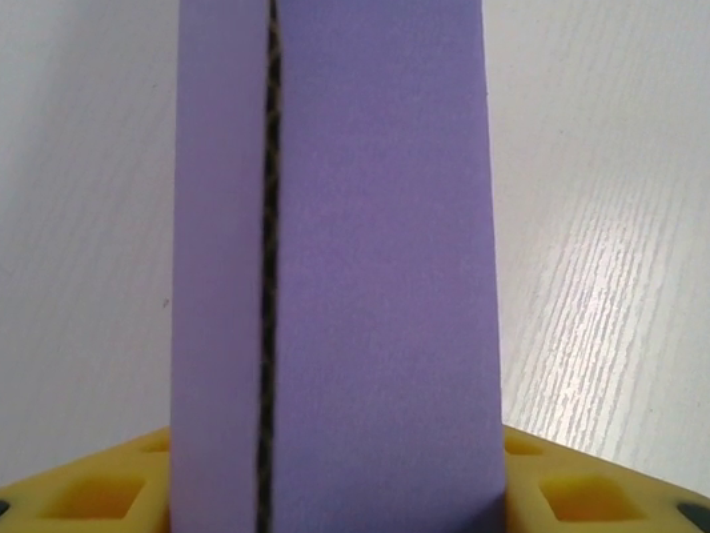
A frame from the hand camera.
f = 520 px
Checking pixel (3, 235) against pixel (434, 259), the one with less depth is pixel (434, 259).
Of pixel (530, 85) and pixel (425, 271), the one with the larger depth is pixel (530, 85).
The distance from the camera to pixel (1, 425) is 6.3 inches.
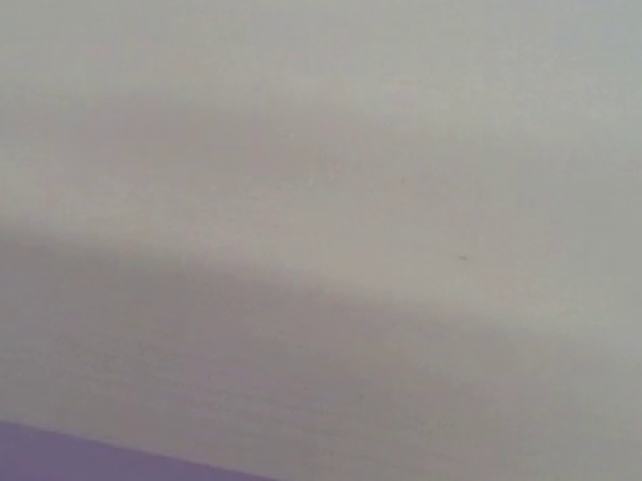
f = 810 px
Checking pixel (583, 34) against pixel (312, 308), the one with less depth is pixel (312, 308).
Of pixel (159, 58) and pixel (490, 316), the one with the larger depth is pixel (159, 58).
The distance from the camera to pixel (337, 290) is 8.6 inches.
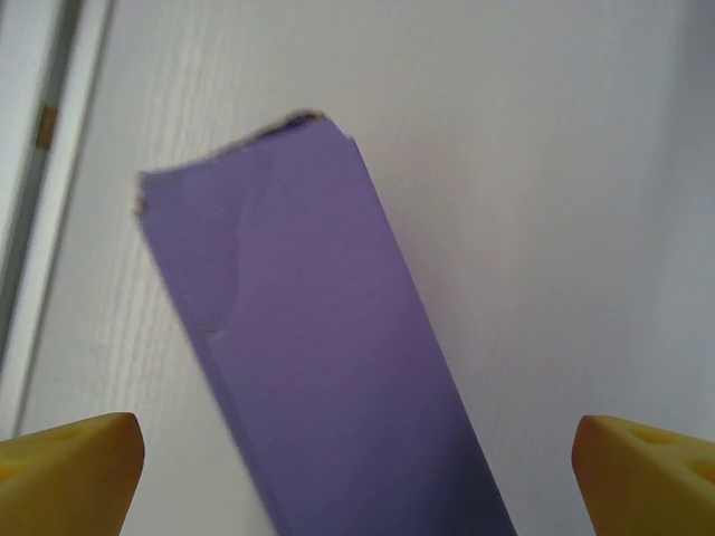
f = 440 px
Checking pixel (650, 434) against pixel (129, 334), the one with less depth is pixel (650, 434).
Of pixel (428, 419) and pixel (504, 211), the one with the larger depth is pixel (504, 211).
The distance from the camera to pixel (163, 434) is 6.6 inches.
